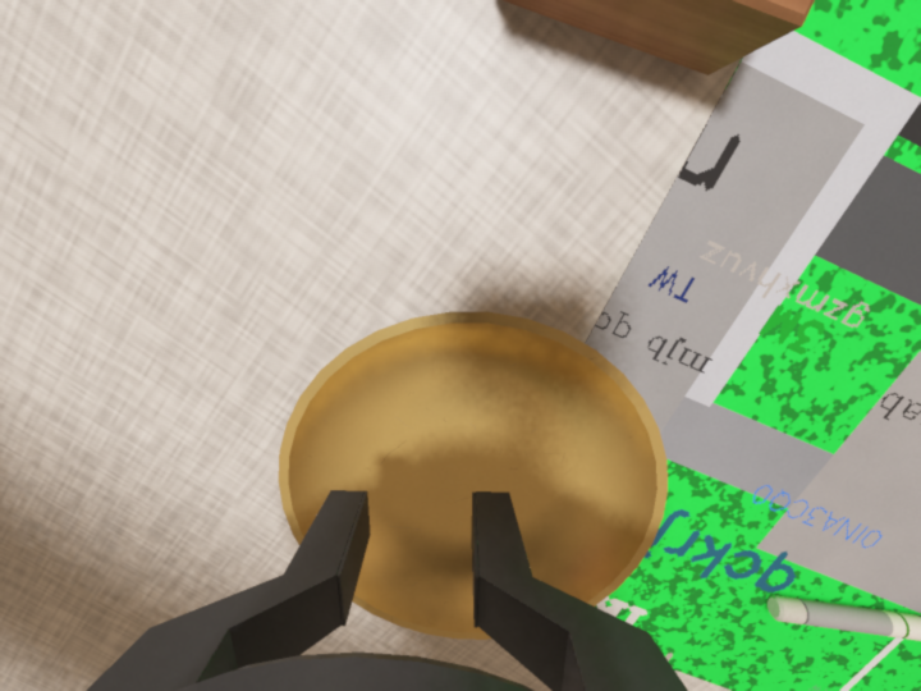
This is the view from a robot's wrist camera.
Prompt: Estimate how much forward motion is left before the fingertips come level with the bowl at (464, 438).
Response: ~3.8 cm

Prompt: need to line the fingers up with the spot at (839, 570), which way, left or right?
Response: Right

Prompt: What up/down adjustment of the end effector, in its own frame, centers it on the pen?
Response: Down by 7.0 cm

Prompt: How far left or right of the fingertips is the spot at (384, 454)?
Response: Left by 1.6 cm

